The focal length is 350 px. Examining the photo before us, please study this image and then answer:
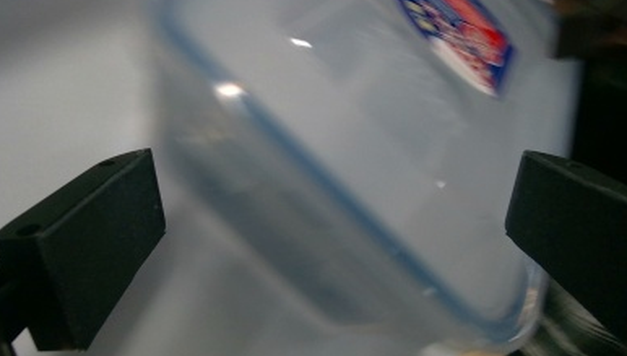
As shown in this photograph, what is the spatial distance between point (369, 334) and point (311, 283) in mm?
32

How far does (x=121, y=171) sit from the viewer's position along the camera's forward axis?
74 mm

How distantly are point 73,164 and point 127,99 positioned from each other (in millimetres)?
31

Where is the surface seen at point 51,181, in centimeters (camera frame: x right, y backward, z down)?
(-8.0, -10.7, 0.1)

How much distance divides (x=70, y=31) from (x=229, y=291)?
0.111 metres

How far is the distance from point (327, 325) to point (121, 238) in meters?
0.087

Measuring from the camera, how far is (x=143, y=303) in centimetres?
10.7

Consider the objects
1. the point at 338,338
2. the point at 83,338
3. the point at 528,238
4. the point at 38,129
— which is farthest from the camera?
the point at 338,338

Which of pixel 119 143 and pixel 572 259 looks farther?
pixel 119 143

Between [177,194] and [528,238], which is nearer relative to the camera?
[528,238]

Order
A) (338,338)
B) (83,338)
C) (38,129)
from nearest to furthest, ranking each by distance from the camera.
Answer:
(83,338) → (38,129) → (338,338)

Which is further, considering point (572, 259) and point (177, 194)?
point (177, 194)

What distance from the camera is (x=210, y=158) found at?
13.7cm

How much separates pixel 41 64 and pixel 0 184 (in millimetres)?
45

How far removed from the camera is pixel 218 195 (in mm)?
132

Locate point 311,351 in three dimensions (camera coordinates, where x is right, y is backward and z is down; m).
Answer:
(-0.001, -0.128, 0.062)

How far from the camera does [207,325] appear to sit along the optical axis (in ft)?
0.373

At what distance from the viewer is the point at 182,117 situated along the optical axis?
0.137 meters

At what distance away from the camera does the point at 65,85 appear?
11.9 cm

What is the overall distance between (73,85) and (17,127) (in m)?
0.023

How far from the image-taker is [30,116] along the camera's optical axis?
0.110 metres

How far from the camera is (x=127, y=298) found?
106mm

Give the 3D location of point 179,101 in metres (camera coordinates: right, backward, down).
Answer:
(-0.053, -0.139, -0.030)
